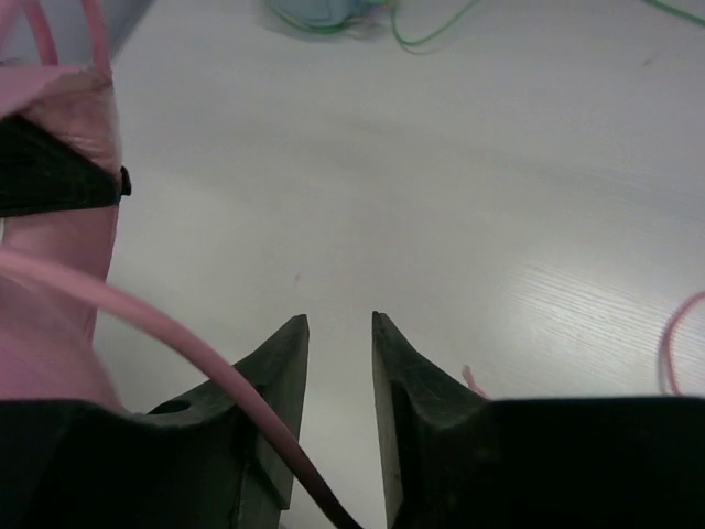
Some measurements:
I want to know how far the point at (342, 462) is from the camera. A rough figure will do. 0.35 m
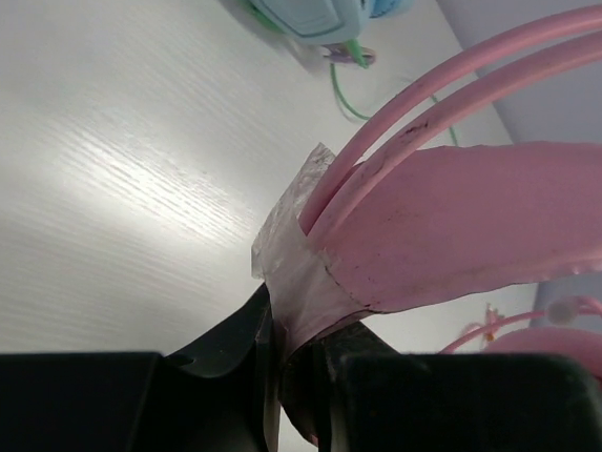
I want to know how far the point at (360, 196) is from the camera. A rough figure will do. 0.10 m
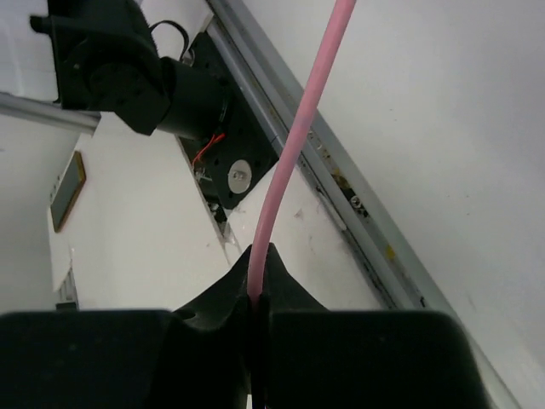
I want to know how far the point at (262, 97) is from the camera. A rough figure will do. 0.29 m
